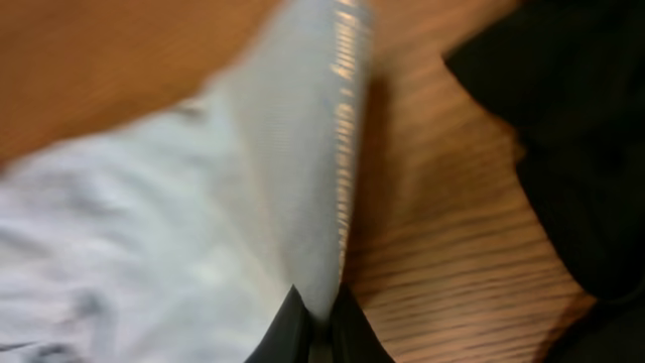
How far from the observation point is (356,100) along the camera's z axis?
179 mm

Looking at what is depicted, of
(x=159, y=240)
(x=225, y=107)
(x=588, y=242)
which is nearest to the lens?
(x=588, y=242)

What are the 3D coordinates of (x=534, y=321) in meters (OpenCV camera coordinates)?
(0.118, 0.077, 0.177)

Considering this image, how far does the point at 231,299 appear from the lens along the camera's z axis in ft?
0.70

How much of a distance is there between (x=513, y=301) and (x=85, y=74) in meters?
0.30

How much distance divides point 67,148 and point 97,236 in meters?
0.07

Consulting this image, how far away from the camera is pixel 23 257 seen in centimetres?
24.5

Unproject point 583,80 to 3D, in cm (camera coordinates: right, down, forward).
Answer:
(11.2, -4.3, 13.8)

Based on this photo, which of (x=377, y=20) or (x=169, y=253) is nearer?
(x=377, y=20)

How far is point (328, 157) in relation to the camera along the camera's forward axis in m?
0.18

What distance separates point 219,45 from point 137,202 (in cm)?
11.7

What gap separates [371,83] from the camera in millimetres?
177

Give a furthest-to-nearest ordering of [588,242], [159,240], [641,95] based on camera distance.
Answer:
[159,240] > [588,242] > [641,95]

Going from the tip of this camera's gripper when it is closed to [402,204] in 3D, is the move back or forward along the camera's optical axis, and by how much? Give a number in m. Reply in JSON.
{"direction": "forward", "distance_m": 0.089}

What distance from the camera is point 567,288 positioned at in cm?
17.1

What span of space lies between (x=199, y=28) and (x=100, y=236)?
0.16m

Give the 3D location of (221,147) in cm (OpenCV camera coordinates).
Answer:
(-6.0, -2.0, 19.8)

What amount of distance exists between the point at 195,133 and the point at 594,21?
206 millimetres

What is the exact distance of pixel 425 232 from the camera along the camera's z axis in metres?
0.18

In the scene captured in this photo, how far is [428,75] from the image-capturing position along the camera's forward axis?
16.9 cm

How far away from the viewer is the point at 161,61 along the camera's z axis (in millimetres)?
202

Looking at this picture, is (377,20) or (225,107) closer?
(377,20)

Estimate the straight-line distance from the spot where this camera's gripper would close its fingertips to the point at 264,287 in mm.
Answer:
120

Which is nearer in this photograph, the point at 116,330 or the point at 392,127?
the point at 392,127

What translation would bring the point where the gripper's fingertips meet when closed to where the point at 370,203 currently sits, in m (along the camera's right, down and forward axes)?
(0.029, -0.022, 0.093)

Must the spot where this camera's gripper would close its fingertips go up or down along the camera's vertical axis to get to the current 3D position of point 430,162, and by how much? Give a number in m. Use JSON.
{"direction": "up", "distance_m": 0.044}
